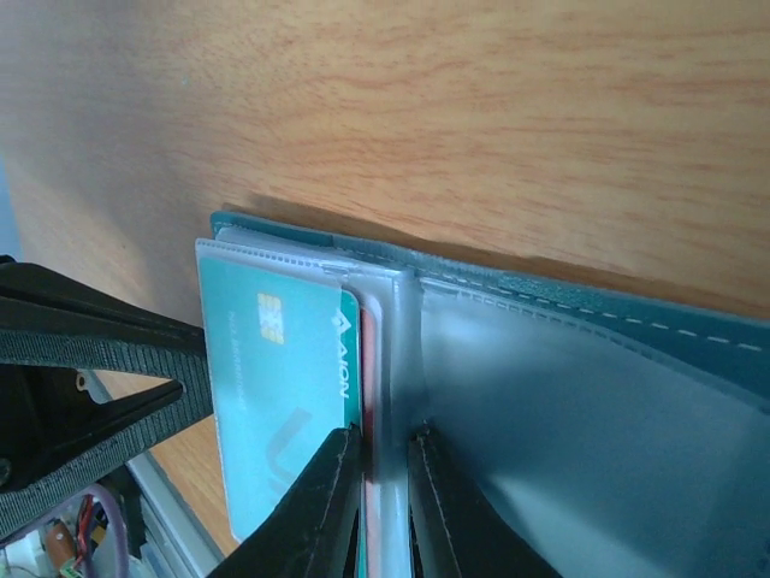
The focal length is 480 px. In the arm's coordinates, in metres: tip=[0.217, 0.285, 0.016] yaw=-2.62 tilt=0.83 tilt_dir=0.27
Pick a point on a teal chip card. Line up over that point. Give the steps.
Teal chip card: at (282, 331)
Going straight down, the gripper lands at: (384, 453)
Gap right in the picture: about -0.025 m
Gap up in the picture: about 0.020 m
Picture right, in the arm's axes = (cos(yaw), sin(yaw)) = (cos(-2.62), sin(-2.62)) = (-0.867, -0.498)
Picture up, in the arm's axes = (-sin(yaw), cos(yaw)) = (0.498, -0.867)
Move = gap right * picture right + gap up * picture up = -0.025 * (-0.867, -0.498) + 0.020 * (0.498, -0.867) = (0.032, -0.005) m
New position = tip + move = (0.217, 0.285) + (0.032, -0.005) = (0.249, 0.280) m
Distance to move = sqrt(0.032^2 + (-0.005)^2) = 0.032 m
Lined up before moving (within 0.02 m)? 0.032 >= 0.02, so no
